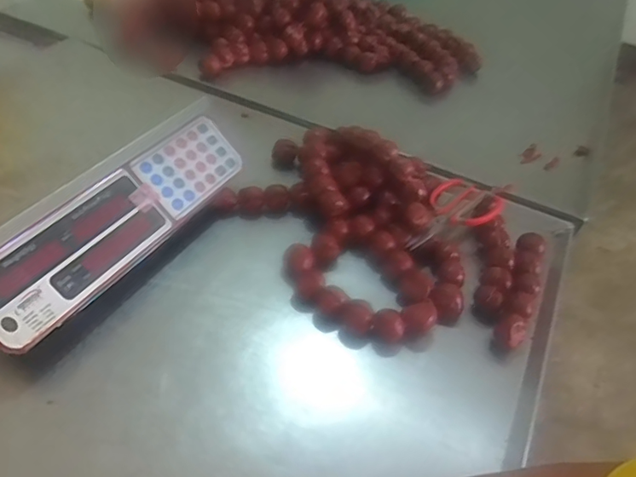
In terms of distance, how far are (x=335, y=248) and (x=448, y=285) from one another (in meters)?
0.14

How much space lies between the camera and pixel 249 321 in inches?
22.10

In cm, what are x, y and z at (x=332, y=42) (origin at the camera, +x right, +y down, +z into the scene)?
(2.7, -35.3, 92.7)

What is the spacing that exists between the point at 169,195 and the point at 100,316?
15.4 cm

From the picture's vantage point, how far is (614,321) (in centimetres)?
178.1

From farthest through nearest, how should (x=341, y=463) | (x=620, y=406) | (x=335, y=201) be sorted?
(x=620, y=406), (x=335, y=201), (x=341, y=463)

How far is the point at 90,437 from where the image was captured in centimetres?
47.0

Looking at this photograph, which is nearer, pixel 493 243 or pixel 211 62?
pixel 493 243

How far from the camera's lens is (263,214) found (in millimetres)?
669

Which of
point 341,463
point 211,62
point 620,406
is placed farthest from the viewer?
point 620,406

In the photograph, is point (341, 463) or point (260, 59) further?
point (260, 59)

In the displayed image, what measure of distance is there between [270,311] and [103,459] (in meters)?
0.21

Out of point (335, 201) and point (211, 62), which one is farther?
point (211, 62)

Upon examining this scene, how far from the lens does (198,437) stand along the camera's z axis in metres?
0.47

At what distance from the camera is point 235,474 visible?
17.84 inches

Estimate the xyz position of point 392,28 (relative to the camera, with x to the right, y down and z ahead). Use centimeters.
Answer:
(14.8, -41.6, 102.3)

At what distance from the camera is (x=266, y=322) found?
0.56 meters

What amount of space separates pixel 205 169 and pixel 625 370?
1.60 meters

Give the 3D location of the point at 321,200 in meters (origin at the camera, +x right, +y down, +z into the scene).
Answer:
(0.005, -0.047, 0.640)

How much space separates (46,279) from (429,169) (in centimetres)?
49.3

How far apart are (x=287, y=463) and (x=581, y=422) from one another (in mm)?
1343

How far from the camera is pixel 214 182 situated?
2.101 ft

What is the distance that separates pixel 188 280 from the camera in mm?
591
